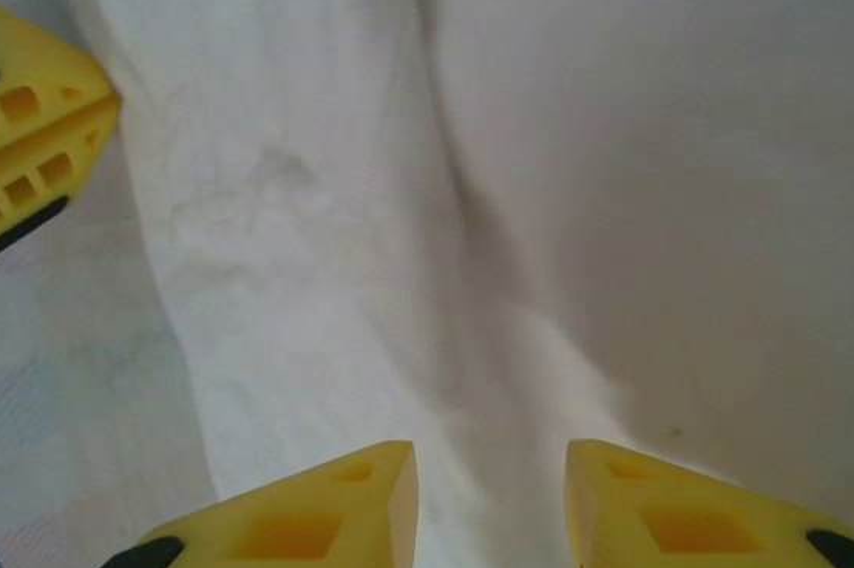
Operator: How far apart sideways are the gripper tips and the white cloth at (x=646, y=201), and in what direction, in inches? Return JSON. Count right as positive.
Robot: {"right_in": 1.0}
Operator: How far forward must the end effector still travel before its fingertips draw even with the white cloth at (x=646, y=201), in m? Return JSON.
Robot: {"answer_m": 0.025}
